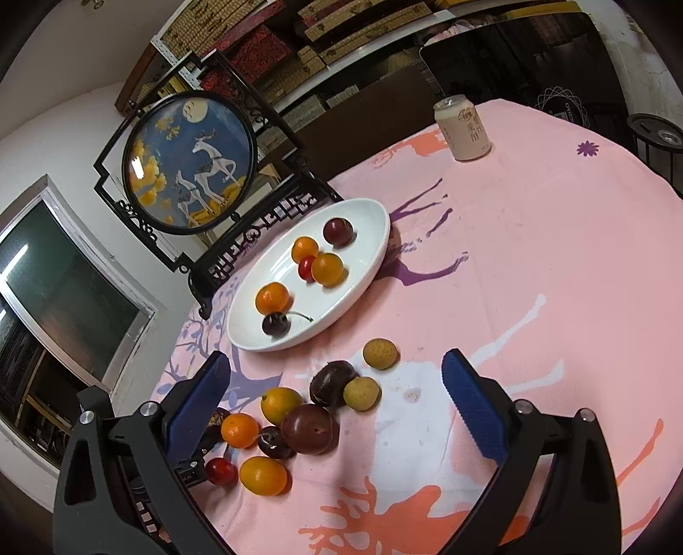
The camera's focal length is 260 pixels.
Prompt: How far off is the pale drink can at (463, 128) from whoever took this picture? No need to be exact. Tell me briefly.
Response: About 286 millimetres.

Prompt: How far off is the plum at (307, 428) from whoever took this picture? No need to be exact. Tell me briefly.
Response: The camera is 159 millimetres from the plum at (307, 428).

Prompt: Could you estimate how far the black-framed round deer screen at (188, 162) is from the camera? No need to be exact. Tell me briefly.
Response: That's 431 millimetres.

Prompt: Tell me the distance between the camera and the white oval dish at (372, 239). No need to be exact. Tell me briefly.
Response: About 314 millimetres.

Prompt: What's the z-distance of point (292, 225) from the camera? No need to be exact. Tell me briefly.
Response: The depth is 560 millimetres.

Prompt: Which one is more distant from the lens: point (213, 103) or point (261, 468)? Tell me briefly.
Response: It would be point (213, 103).

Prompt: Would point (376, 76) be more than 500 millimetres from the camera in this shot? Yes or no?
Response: Yes

